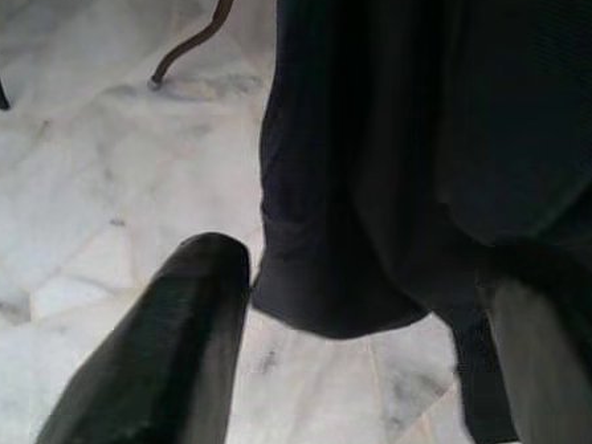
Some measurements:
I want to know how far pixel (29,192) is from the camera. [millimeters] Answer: Approximately 1050 millimeters.
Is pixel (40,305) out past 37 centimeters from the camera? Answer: yes
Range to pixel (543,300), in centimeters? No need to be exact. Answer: The depth is 7 centimeters.
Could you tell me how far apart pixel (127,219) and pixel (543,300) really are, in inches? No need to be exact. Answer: I get 38 inches.
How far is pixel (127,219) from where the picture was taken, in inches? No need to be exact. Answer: Estimated at 38 inches.
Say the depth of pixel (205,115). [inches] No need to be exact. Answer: About 42 inches.
